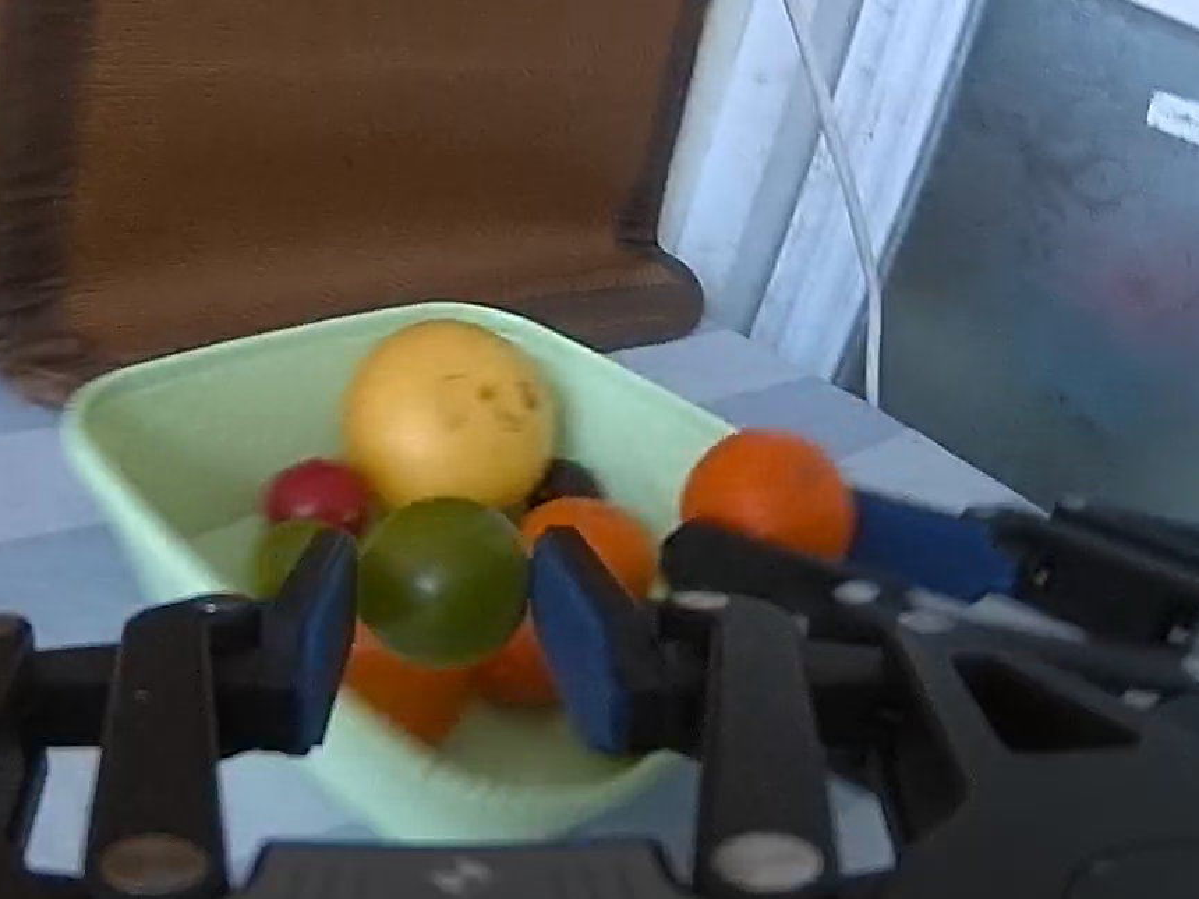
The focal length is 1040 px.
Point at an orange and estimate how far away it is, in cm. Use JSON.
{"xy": [763, 482], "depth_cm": 19.8}
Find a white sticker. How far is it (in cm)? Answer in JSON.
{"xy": [1173, 117], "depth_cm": 42.6}
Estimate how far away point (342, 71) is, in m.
0.42
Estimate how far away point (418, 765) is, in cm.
16.4
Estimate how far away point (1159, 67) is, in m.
0.43
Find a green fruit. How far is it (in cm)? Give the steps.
Pixel: (445, 563)
Opposite edges: (443, 498), (443, 666)
Apparent size = 666 - 498 = 168 px
Physical size: about 2.8 cm
Distance from the camera = focal length * physical size / apparent size = 1040 * 2.8 / 168 = 17.3 cm
